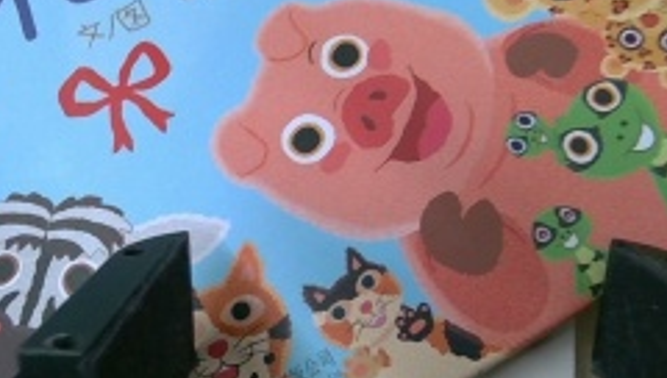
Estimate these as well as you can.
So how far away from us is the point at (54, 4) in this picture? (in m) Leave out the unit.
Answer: 0.136
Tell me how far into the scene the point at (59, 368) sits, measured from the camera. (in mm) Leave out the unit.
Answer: 59
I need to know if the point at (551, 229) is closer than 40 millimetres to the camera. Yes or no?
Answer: no
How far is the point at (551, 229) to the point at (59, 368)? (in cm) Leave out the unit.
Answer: 7.2
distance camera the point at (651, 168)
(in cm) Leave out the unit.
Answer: 9.5
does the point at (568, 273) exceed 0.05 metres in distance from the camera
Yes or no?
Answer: yes
